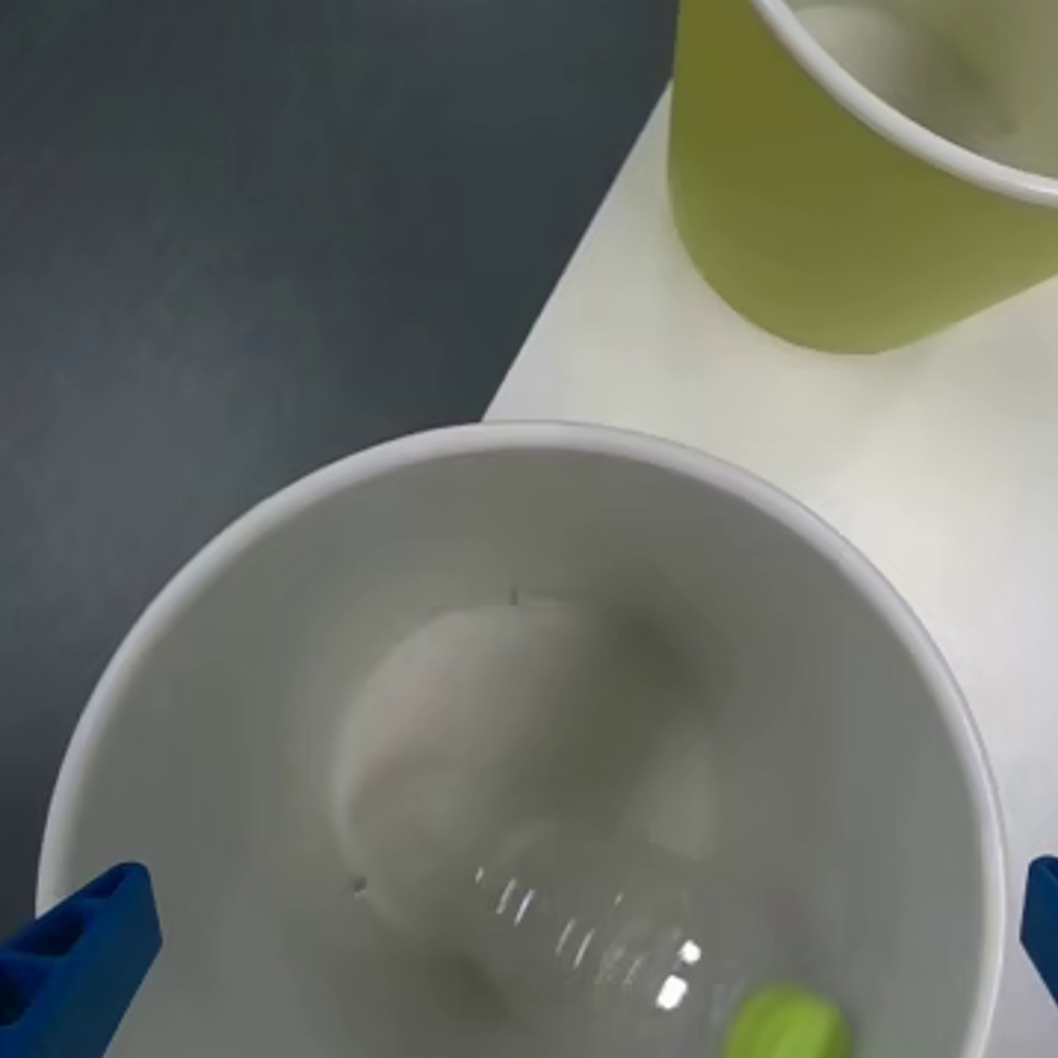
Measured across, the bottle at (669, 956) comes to 7.4 cm.
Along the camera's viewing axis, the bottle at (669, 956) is 42.9 cm out.
